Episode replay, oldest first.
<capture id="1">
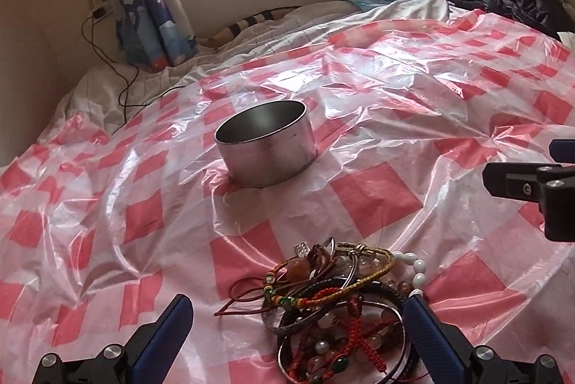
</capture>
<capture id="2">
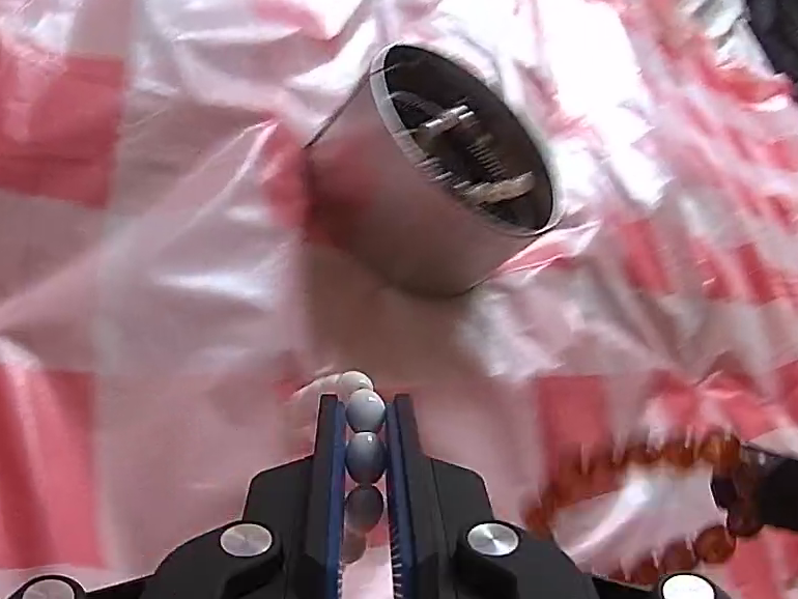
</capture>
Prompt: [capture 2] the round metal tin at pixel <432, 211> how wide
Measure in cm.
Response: 8.8

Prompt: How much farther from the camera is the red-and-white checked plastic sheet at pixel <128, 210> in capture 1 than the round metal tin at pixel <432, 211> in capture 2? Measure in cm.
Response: 4.8

